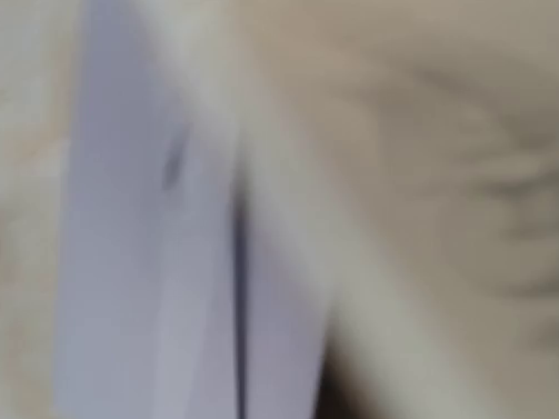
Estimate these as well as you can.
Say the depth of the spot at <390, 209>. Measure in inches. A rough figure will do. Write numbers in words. four inches
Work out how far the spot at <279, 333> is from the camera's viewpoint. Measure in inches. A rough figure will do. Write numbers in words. five inches
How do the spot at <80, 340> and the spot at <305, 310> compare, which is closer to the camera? the spot at <305, 310>
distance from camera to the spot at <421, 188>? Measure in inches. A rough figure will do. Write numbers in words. four inches
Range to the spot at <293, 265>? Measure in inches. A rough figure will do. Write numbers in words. five inches
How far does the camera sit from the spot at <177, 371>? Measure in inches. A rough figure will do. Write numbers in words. six inches
